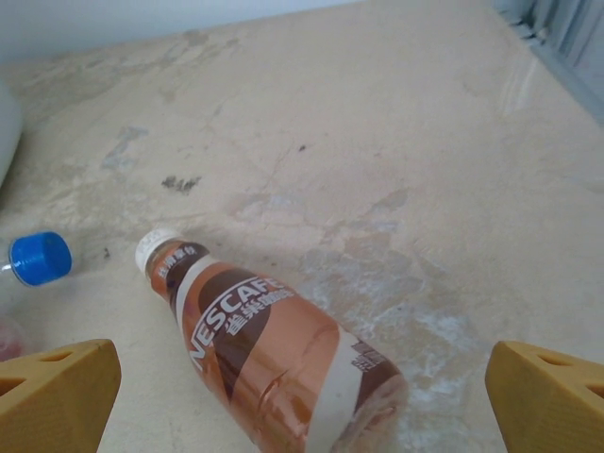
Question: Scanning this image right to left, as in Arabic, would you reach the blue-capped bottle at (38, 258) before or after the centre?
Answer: after

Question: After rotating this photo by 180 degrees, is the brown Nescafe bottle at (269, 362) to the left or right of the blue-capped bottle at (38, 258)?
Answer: left

